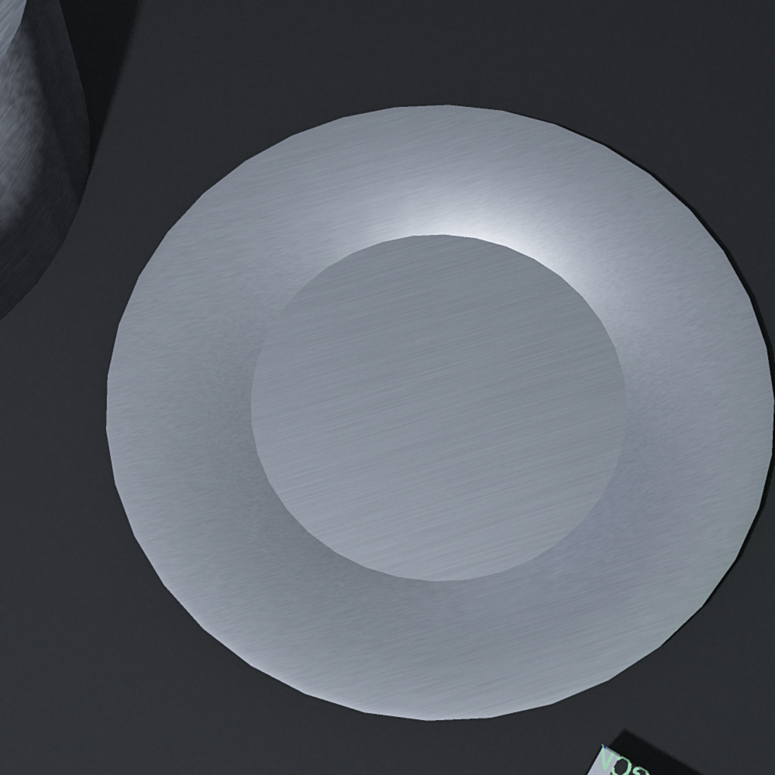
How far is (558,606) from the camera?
0.543 m

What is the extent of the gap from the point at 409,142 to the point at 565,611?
0.182m

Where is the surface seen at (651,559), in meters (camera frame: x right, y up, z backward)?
(0.086, -0.056, -0.548)

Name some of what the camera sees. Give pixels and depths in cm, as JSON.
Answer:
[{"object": "plate", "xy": [439, 412], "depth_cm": 57.7}]

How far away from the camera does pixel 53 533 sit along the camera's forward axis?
22.27 inches

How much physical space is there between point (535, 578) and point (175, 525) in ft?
0.394

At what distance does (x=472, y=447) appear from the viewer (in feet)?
1.877

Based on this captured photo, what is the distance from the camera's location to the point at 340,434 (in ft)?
1.885

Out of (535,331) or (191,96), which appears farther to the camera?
(191,96)

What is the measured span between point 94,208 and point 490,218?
0.476ft

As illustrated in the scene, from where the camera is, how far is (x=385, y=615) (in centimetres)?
54.3

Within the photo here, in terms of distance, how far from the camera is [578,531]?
55.9 cm

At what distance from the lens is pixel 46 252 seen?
1.963ft

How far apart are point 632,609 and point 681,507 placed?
0.040 metres

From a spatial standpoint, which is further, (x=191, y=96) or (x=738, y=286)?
(x=191, y=96)

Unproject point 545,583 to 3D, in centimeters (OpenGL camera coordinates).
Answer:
(5.2, -6.4, -54.9)

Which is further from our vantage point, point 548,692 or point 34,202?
point 34,202

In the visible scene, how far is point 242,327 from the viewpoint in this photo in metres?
0.588
